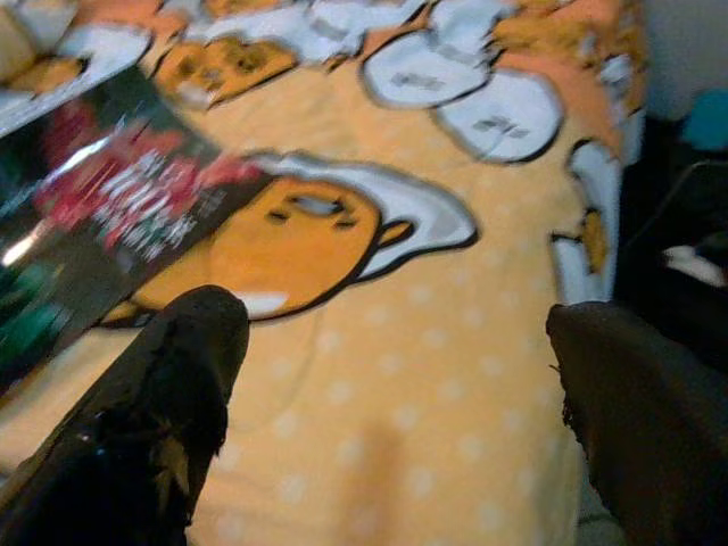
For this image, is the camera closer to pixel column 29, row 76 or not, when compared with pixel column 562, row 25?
Yes
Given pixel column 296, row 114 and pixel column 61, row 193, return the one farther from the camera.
Pixel column 296, row 114
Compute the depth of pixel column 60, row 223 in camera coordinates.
27 cm
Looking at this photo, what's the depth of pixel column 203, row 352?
8 cm
